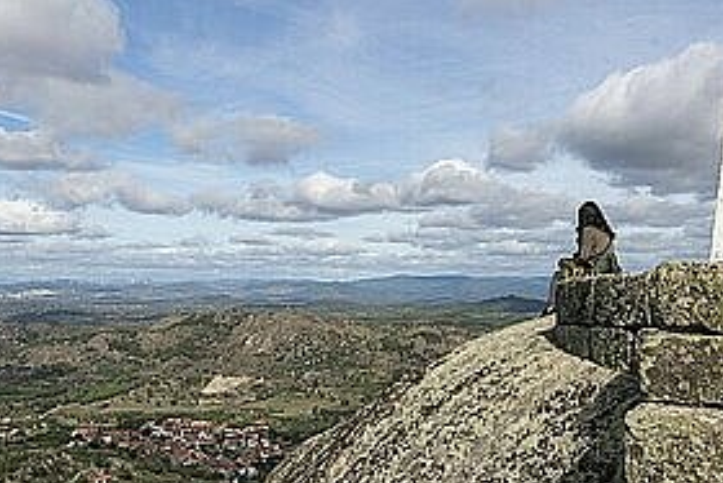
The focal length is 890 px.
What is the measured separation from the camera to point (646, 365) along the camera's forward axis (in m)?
3.87

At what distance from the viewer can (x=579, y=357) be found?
5.34m

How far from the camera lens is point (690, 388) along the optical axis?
12.3 ft

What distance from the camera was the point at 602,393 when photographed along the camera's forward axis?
4.76 metres

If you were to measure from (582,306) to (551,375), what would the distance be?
0.49 metres

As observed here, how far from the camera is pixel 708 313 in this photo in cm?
385

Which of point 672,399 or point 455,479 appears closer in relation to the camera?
point 672,399

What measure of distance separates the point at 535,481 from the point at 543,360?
1152mm

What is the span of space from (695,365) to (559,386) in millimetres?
1369

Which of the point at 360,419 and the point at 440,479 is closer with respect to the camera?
the point at 440,479

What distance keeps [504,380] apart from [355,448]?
1189 mm

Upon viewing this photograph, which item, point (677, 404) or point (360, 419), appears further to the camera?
point (360, 419)

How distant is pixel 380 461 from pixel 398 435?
0.71ft

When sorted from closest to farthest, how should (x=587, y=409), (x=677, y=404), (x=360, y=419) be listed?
(x=677, y=404) → (x=587, y=409) → (x=360, y=419)

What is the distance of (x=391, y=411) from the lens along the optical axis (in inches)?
240

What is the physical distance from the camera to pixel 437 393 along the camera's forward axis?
231 inches

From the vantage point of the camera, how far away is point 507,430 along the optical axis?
4966 mm

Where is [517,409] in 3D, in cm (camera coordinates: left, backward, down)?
(-87, -508, 93)

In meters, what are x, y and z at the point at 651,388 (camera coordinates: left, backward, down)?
(-1.23, -3.84, 0.62)

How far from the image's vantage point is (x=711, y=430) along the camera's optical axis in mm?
3539

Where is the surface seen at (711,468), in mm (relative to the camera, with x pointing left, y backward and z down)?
(-1342, -3501, 867)

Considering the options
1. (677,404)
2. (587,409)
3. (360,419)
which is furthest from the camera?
(360,419)

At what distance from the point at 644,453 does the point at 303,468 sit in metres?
3.51
